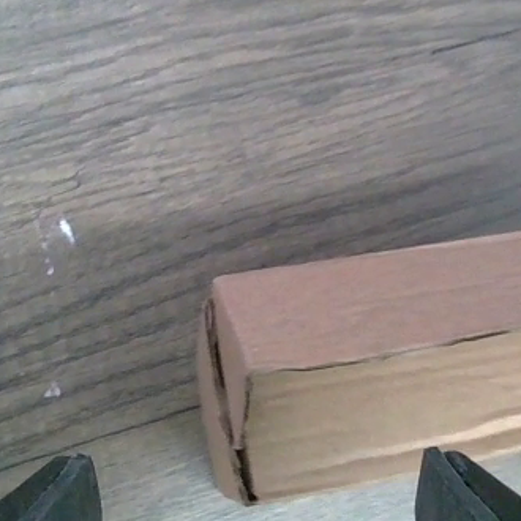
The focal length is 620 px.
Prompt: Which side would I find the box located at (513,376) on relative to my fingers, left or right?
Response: right

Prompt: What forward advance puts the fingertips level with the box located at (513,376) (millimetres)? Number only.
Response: 55

